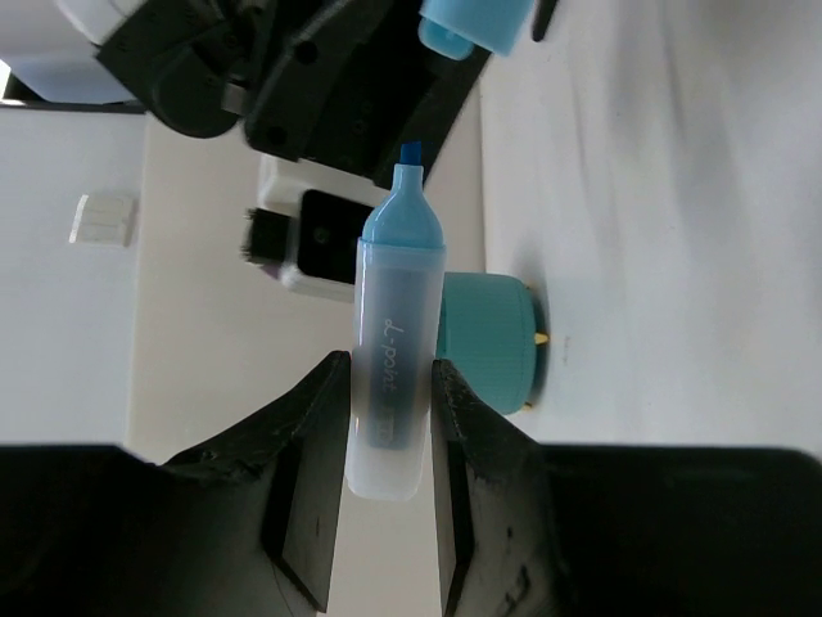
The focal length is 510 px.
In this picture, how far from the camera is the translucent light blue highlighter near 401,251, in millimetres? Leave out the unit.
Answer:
131
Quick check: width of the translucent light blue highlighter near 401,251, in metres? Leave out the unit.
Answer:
0.02
